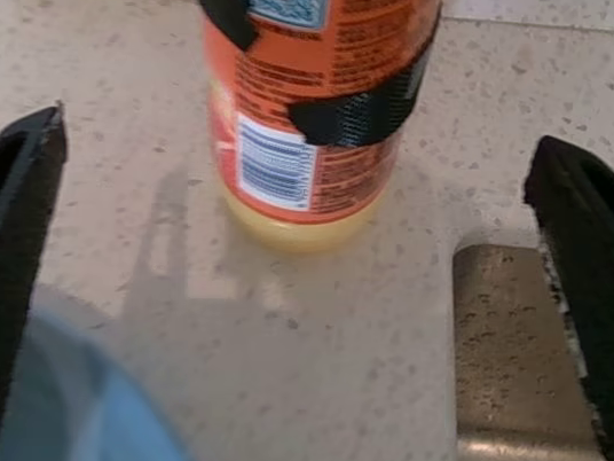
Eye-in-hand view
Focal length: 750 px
The real-world distance between the point at (486,224) and the point at (221,124) is approximately 0.096 m.
The point at (221,124) lies at roughly 0.189 m from the camera.
Measured from the camera, the point at (486,224) is 0.241 m away.
Between the point at (30,48) and the point at (355,387), the one more in the foreground is the point at (355,387).
The camera depth at the point at (309,452) is 0.200 m.
The vector from the point at (355,387) to the point at (309,452) has a length of 0.022 m.
The depth gap between the point at (598,351) and the farther point at (481,305) is 0.118 m.
